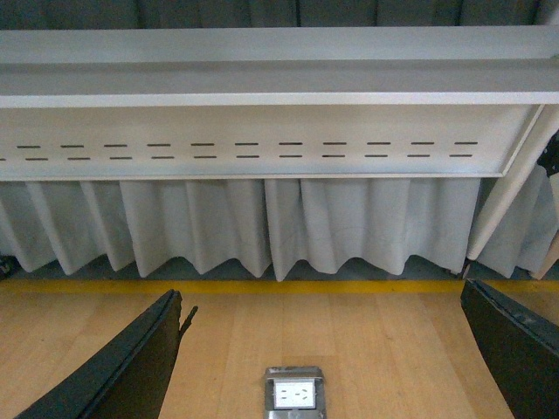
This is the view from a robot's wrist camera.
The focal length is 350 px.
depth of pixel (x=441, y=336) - 31 inches
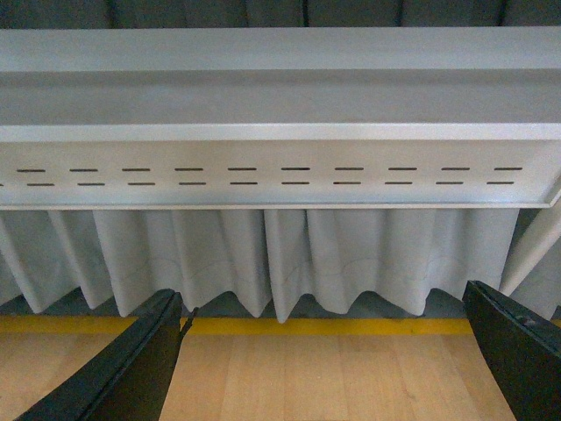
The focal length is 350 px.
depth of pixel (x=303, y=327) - 33 inches
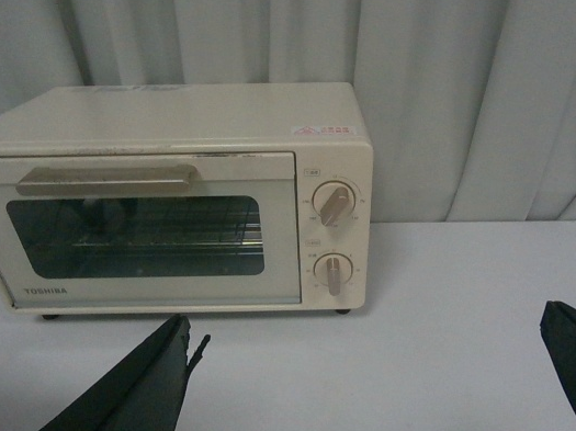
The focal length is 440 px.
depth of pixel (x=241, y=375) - 15 inches
